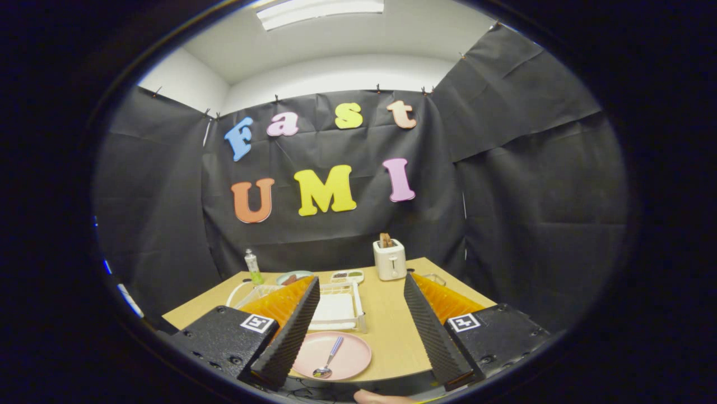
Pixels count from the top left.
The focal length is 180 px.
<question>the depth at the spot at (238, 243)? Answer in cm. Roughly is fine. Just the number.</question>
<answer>96</answer>
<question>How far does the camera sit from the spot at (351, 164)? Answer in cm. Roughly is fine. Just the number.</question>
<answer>109</answer>
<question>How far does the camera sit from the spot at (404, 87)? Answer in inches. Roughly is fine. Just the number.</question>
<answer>46</answer>
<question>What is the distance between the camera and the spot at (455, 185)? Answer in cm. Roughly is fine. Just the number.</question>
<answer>111</answer>
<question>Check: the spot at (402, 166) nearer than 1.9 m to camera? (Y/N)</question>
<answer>Y</answer>
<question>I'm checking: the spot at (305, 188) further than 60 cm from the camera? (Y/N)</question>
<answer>Y</answer>
